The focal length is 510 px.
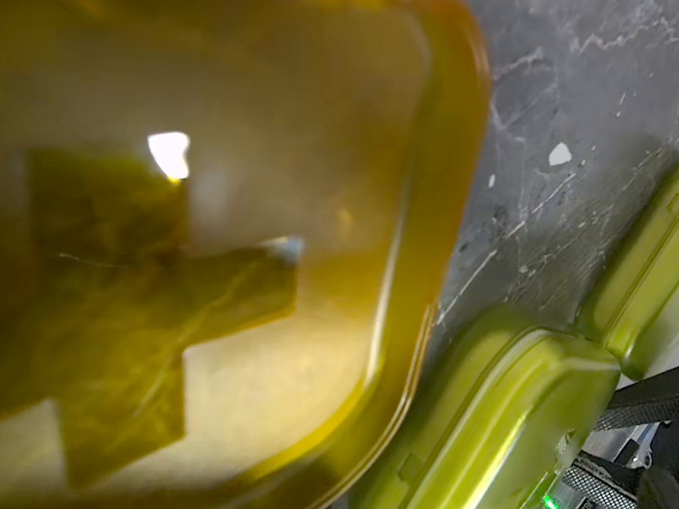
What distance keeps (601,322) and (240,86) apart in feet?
0.428

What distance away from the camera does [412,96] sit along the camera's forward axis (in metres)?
0.062

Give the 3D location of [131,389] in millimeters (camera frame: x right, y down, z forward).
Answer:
(-20, 13, 63)

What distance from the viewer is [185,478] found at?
0.247 ft

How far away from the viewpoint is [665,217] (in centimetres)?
13.6

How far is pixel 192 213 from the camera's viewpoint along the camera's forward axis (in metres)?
0.056

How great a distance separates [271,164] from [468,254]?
46 millimetres

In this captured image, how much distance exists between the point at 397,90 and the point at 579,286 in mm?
105

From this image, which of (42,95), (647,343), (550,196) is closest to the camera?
(42,95)

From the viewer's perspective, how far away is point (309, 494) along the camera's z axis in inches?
3.29

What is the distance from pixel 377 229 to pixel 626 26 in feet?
0.206

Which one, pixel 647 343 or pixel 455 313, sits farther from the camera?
pixel 647 343

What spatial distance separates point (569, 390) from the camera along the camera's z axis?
0.356 ft

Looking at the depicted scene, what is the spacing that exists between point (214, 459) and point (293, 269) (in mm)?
27

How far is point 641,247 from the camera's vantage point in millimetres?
139

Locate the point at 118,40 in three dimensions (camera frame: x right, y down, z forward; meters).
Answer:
(-0.016, -0.015, 0.045)

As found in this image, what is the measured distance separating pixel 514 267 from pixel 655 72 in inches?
2.18

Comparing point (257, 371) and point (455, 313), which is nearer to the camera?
point (257, 371)

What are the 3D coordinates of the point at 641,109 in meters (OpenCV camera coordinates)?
(0.072, -0.033, 0.107)

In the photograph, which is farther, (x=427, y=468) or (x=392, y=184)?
(x=427, y=468)

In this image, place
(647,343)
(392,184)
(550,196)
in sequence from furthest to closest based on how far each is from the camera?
(647,343)
(550,196)
(392,184)

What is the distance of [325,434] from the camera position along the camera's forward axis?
0.284 ft

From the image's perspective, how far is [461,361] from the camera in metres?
0.103
